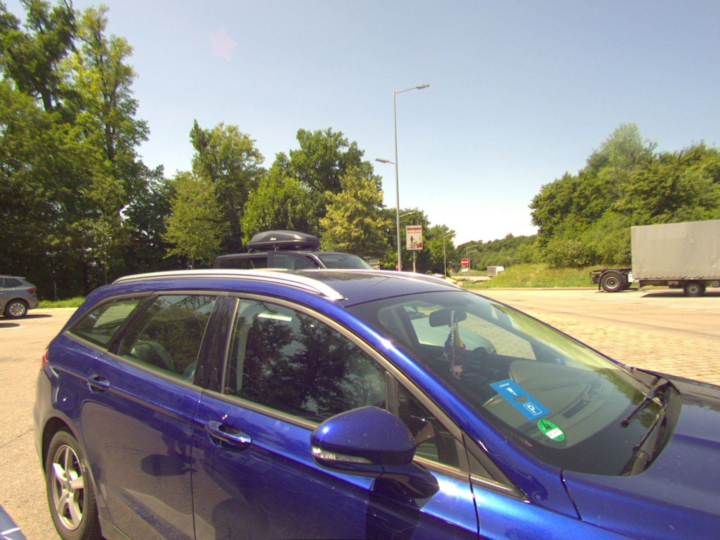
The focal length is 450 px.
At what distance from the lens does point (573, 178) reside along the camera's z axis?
51648mm

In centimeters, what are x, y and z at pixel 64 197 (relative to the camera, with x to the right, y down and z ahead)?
(-1689, -400, 2452)

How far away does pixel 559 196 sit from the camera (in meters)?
47.6

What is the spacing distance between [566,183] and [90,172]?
44791mm

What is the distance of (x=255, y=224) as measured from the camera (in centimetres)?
3417

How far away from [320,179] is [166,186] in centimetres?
3277

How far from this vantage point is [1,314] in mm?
12942

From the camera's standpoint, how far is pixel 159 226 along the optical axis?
3684 cm

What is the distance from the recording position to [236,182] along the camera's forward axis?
51.0 metres

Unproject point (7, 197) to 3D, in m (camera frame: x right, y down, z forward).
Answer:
(-19.49, -3.90, 23.52)

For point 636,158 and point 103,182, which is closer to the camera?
point 103,182

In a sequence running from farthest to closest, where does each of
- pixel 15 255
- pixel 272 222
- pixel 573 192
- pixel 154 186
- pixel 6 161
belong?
pixel 573 192 > pixel 154 186 > pixel 272 222 > pixel 15 255 > pixel 6 161

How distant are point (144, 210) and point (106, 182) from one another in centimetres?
809

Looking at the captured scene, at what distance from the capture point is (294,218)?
34.8 meters

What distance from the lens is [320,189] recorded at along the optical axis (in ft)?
231

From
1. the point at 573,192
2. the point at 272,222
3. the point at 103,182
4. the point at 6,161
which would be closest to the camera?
the point at 6,161

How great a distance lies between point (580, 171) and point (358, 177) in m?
36.0

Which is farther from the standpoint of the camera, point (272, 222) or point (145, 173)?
point (145, 173)

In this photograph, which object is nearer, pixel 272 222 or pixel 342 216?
pixel 342 216

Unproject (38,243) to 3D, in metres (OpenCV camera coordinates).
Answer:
(-17.47, -1.40, 23.23)

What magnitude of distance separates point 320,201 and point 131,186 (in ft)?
115

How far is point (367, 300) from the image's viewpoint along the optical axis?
2.52 metres

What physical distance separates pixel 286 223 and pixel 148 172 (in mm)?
17340
